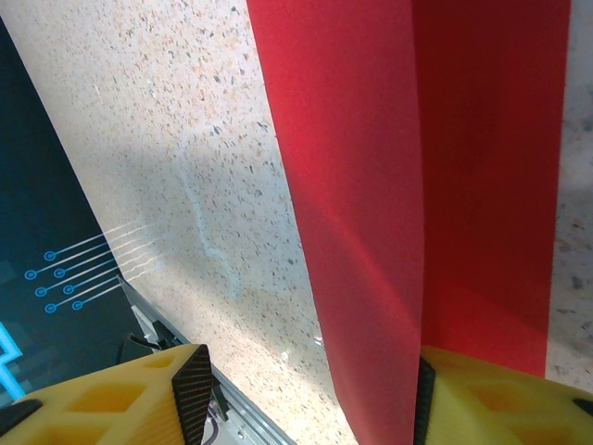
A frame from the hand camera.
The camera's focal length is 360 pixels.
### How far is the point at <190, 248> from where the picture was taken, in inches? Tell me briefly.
Around 11.5 in.

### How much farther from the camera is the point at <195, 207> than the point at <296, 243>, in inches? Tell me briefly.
The point at <195, 207> sits 3.0 in further back.

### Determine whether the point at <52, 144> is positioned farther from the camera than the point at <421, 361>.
Yes.

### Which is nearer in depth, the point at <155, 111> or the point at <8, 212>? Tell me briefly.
Going with the point at <155, 111>.

